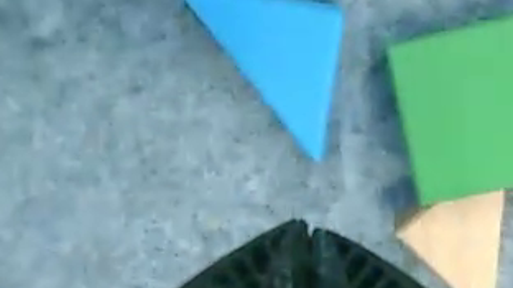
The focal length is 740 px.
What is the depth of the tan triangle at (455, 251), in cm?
17.4
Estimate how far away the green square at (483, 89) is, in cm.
15.5
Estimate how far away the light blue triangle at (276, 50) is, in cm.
15.9
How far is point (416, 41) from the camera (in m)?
0.155
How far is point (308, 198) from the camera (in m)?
0.176
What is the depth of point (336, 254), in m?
0.115
